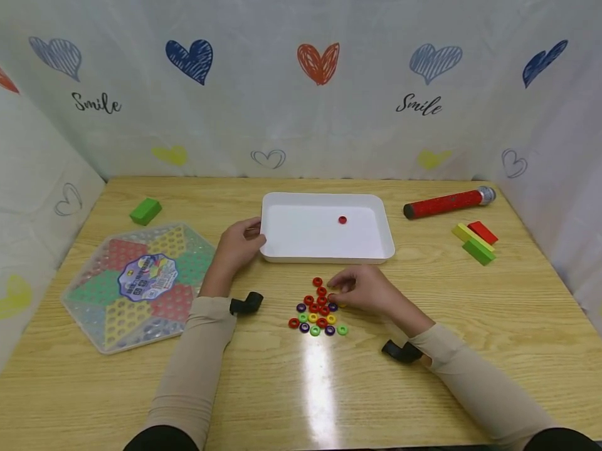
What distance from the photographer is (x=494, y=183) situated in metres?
0.780

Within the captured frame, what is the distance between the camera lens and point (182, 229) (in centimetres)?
61.0

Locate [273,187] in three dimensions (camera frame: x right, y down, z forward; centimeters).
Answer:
(-6.9, -10.5, 72.6)

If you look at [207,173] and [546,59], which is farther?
[207,173]

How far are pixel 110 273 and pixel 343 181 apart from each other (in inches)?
22.19

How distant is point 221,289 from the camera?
0.473 metres

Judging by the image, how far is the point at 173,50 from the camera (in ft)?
1.535

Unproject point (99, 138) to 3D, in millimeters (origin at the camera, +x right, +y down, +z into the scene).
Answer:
(-421, -202, 599)

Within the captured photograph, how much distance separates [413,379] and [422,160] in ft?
1.734

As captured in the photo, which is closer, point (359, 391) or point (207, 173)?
point (359, 391)

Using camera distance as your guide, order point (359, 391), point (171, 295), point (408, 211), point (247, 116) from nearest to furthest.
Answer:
point (359, 391)
point (171, 295)
point (247, 116)
point (408, 211)

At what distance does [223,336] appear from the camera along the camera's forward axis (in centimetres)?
44.7

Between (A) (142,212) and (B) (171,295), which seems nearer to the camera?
(B) (171,295)

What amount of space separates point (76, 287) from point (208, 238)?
247 millimetres

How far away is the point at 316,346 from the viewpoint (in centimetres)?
48.9

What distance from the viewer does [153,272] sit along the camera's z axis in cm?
53.6

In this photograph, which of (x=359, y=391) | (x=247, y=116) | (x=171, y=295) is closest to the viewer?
(x=359, y=391)

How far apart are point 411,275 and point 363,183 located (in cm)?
29.1

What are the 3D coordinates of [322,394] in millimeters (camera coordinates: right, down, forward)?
(34, 285, 445)

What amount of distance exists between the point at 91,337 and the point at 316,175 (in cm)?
59.0

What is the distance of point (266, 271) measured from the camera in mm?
581

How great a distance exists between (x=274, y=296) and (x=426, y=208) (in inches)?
16.41

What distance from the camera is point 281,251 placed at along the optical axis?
1.966ft
